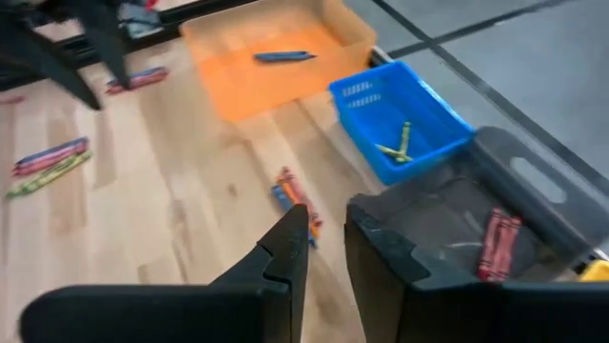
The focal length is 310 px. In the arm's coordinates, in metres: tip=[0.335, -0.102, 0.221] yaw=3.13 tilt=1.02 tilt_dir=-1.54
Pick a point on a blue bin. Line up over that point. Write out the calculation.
Blue bin: pixel (383, 98)
Where the gripper would land: (332, 335)
Gap right in the picture ≈ 0.091 m
Gap up in the picture ≈ 0.303 m
Picture right, in the arm's axes = (cos(yaw), sin(yaw)) = (cos(3.13), sin(3.13)) = (-1.000, 0.012)
Picture up, in the arm's axes = (-sin(yaw), cos(yaw)) = (-0.012, -1.000)
Move = gap right × picture right + gap up × picture up = 0.091 × (-1.000, 0.012) + 0.303 × (-0.012, -1.000) = (-0.095, -0.302) m
Target = tip + move = (0.335, -0.102) + (-0.095, -0.302) = (0.240, -0.404) m
Length of the move = √((-0.095)² + (-0.302)²) = 0.317 m
Already lined up (within 0.02 m)? 0.317 ≥ 0.02, so no
